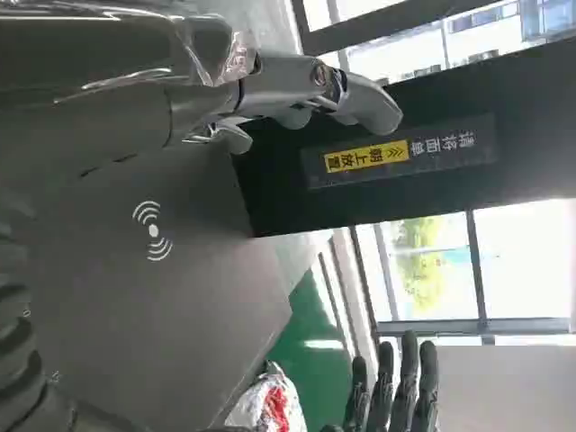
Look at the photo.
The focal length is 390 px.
(1) From where this photo was taken, how far away is point [466, 169], in cm? Answer in JSON.
Solution: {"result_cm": 37.8}
(2) From where this photo was taken, how far away is point [460, 145], in cm? Answer in JSON.
Solution: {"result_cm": 37.5}
(3) From where this photo was taken, how far away is point [410, 105], in cm? Answer in JSON.
Solution: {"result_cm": 38.6}
(4) From where this photo was taken, how far away is point [289, 148], in cm? Answer in JSON.
Solution: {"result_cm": 45.6}
